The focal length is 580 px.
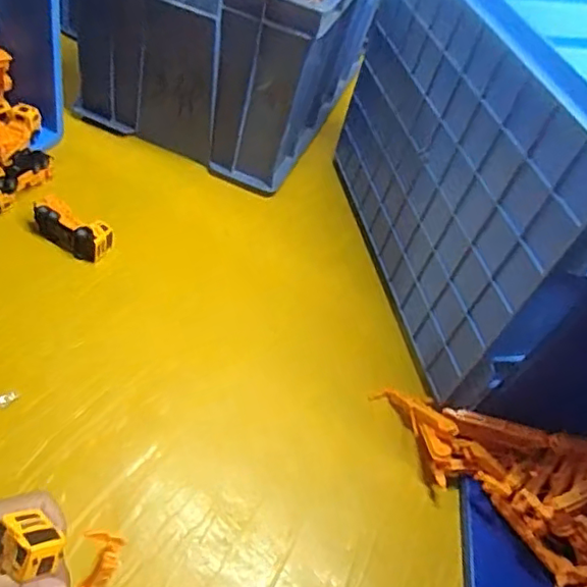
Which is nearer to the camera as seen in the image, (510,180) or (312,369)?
(510,180)

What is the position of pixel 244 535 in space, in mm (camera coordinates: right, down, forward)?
(-45, 217, 517)

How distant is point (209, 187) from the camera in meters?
0.838

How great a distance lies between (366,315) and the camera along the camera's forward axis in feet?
2.484

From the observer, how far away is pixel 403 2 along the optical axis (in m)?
0.732

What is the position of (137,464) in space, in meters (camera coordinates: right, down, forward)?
(-0.150, 0.164, 0.540)

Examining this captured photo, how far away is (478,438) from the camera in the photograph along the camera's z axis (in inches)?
24.30

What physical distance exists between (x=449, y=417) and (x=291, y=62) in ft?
1.491

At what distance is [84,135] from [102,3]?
195mm

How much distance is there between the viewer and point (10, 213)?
0.704m

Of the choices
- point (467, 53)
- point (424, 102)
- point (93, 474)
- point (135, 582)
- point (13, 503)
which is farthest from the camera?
point (424, 102)

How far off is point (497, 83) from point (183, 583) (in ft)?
1.717

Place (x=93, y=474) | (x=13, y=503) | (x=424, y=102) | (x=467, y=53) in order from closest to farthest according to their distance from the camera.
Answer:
1. (x=13, y=503)
2. (x=93, y=474)
3. (x=467, y=53)
4. (x=424, y=102)

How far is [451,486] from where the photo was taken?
2.026 feet

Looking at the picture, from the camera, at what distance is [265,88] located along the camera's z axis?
2.486ft

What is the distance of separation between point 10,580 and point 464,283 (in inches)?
19.03

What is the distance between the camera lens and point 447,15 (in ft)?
2.118

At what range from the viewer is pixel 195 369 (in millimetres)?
623

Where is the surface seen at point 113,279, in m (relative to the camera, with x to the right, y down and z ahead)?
(-0.218, -0.016, 0.679)

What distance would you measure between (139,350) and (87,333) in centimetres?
6.2

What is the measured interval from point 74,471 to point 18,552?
15.9 cm

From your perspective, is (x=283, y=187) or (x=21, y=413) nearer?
(x=21, y=413)

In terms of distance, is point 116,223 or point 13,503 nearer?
point 13,503
